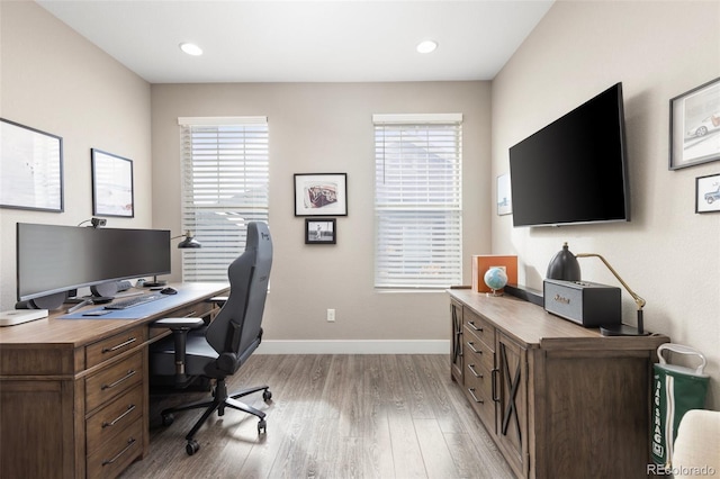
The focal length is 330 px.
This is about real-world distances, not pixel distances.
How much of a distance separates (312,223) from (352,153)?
837 millimetres

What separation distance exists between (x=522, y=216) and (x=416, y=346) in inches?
67.4

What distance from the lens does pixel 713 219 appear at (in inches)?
49.3

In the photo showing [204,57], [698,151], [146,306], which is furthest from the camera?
[204,57]

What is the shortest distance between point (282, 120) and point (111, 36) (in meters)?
1.47

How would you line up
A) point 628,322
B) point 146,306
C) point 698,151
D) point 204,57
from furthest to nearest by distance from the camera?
point 204,57, point 146,306, point 628,322, point 698,151

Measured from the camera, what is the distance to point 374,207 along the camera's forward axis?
3.46 metres

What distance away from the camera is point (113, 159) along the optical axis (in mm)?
2936

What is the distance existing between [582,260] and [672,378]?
0.91 m

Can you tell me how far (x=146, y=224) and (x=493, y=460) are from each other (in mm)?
3598

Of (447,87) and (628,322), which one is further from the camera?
(447,87)

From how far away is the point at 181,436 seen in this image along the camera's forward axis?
2.08 metres

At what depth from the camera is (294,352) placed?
11.3 feet

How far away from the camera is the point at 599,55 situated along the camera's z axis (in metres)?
1.88

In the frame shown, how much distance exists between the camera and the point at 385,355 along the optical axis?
340 centimetres

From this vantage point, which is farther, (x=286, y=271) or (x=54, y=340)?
(x=286, y=271)

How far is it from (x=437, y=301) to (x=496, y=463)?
69.1 inches

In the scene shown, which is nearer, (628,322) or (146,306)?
(628,322)

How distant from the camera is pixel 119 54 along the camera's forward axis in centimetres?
291

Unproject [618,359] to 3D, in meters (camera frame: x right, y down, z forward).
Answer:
(1.10, 0.51, 1.42)

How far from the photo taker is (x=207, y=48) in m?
2.83

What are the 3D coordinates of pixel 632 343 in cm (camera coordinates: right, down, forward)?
(115, 44, 140)

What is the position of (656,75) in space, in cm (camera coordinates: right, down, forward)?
(135, -74, 151)
